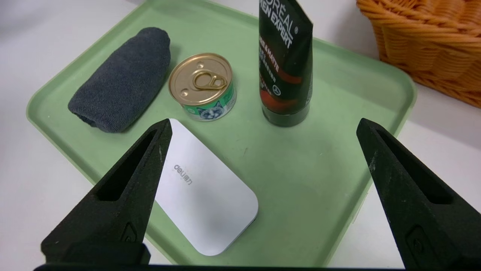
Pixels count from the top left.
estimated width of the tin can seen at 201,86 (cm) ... 6
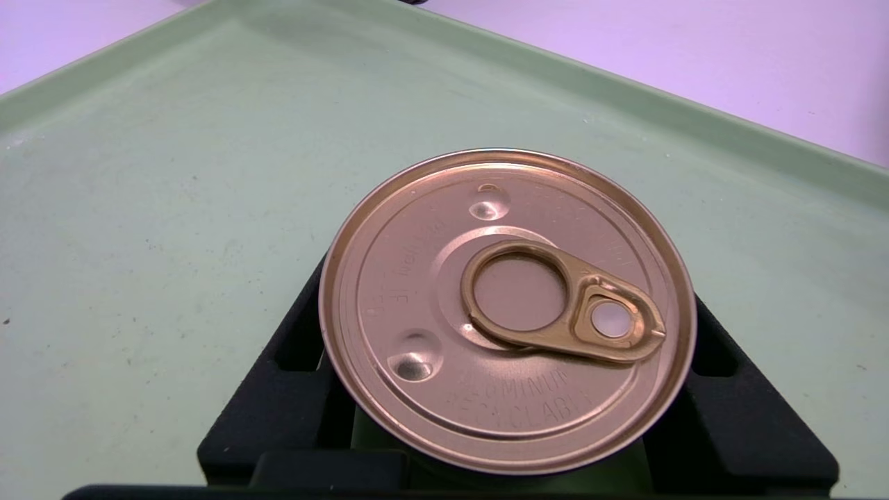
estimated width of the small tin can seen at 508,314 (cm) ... 7
